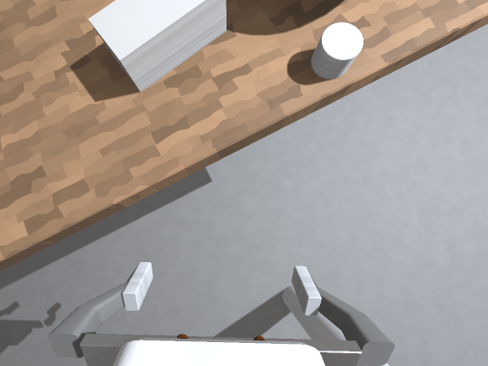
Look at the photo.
To line the gripper up with the cylinder at [336, 50], it needs to move 3.9 in right.
The left/right displacement of the block at [157, 33] relative to the tool tip is 2.2 in left.
Out of the spot at [46, 187] and the spot at [421, 45], the TCP is closer to the spot at [46, 187].
The axial distance from the jaws to the cylinder at [336, 50] is 4.1 in.
Straight-line range from the fingertips to the spot at [268, 19]: 10.0 in.
Relative to the camera, the block at [157, 33] sits at a depth of 7.2 in.
